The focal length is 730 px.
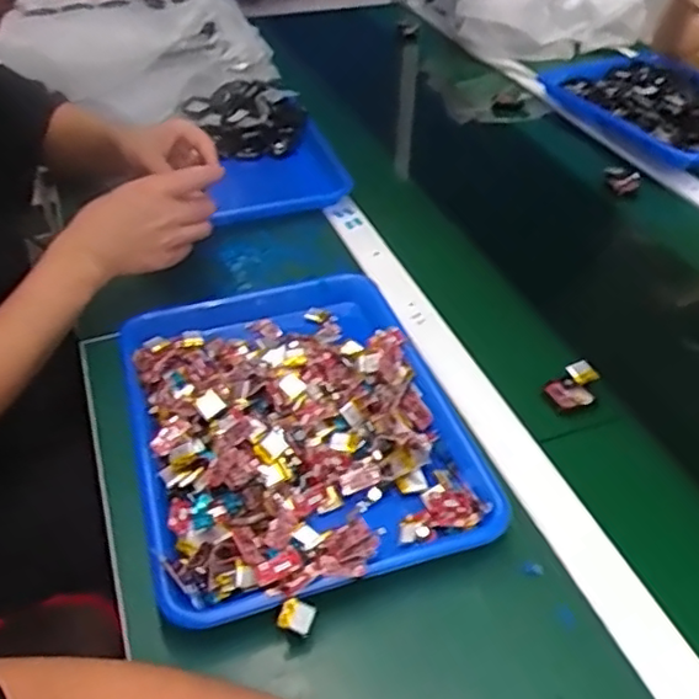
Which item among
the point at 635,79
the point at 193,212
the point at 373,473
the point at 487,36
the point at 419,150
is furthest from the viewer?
the point at 419,150

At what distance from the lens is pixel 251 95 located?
1005 mm

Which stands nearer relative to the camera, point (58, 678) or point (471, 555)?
point (58, 678)

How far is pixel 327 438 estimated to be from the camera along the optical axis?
0.56 meters

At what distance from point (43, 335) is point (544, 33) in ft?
3.14

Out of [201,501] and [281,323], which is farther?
[281,323]

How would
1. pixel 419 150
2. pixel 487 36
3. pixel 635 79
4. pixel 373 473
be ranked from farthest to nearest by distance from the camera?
pixel 419 150 > pixel 487 36 > pixel 635 79 > pixel 373 473

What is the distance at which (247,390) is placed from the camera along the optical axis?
0.59 metres

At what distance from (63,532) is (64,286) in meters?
0.27

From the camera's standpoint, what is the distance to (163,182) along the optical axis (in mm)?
643

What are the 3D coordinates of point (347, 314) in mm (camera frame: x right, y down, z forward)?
(-2, -34, 713)

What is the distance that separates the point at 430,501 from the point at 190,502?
17.4 cm

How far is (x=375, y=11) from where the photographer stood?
1.59 m

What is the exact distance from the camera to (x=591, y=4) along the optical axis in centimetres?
119.7

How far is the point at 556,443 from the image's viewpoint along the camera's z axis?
60.6 centimetres

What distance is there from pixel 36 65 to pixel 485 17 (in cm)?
71.1

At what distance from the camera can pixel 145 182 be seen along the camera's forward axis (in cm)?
63.3

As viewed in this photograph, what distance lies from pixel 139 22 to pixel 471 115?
0.58 m

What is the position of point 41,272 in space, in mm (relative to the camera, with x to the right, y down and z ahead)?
(-265, -66, 628)

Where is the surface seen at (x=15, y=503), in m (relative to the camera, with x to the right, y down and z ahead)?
(-0.335, 0.155, 0.733)

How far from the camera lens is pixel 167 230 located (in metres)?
0.65

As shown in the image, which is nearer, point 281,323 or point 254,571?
point 254,571

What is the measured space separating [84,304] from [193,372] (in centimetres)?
12.7
